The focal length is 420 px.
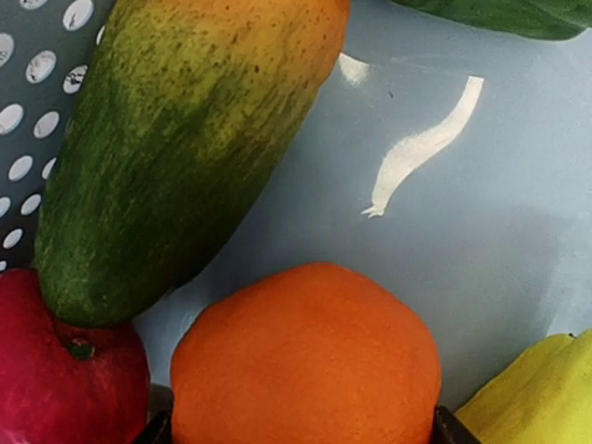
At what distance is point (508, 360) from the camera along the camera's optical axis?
14.1cm

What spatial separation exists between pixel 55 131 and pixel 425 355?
11.1cm

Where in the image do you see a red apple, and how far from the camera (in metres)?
[24,404], 0.081 metres

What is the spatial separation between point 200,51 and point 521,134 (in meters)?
0.110

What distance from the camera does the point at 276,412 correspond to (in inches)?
2.91

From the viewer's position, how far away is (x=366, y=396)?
0.076 m

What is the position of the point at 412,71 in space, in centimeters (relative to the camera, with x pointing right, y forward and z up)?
(3.8, 12.6, 4.8)

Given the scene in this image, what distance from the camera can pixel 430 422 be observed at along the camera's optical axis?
3.28 inches

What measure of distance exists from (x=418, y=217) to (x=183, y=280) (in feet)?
0.252

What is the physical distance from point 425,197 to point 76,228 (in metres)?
0.103

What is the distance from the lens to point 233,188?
0.297 ft

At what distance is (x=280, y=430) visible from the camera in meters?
0.073

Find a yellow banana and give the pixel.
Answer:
(540, 411)

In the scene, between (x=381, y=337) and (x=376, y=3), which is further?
(x=376, y=3)

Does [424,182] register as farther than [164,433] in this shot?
Yes

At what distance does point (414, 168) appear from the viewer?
0.431 feet

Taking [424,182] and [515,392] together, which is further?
[424,182]

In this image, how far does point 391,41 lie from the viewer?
125 millimetres

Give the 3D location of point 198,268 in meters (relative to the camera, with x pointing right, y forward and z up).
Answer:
(-0.025, 0.106, -0.012)
